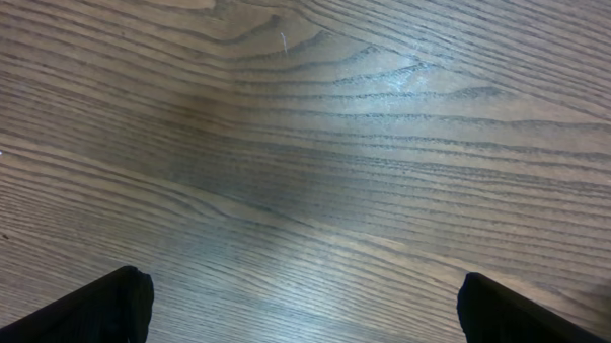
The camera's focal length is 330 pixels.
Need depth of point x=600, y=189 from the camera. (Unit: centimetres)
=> 22.7 cm
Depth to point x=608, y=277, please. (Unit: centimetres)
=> 24.3 cm
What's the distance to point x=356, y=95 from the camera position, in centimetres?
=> 21.0 cm
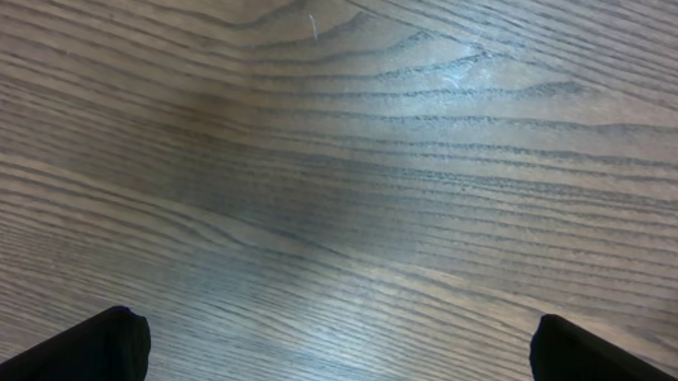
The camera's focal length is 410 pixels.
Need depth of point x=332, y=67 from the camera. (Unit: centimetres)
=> 20.7 cm
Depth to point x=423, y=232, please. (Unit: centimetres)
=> 22.8 cm
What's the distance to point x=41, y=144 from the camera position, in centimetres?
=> 21.5 cm
